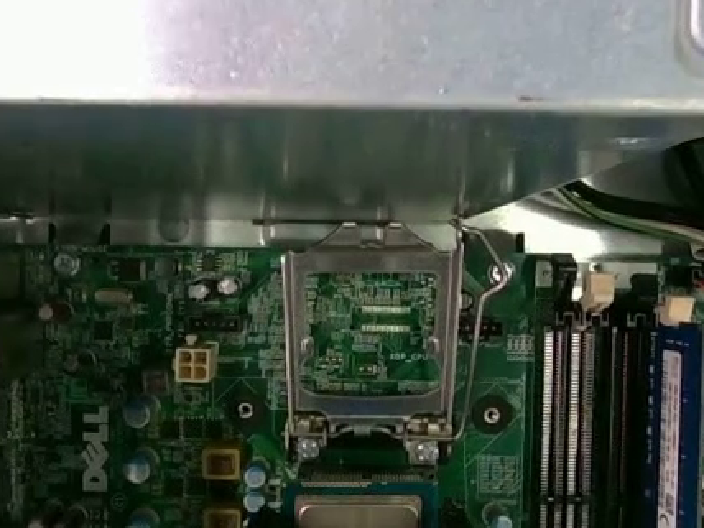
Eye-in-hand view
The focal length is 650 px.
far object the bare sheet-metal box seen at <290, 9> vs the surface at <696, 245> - the surface at <696, 245>
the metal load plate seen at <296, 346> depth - 0.192m
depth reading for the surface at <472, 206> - 0.148m
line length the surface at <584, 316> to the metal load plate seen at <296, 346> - 0.084m
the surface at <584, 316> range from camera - 0.190m
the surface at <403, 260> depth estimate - 0.174m
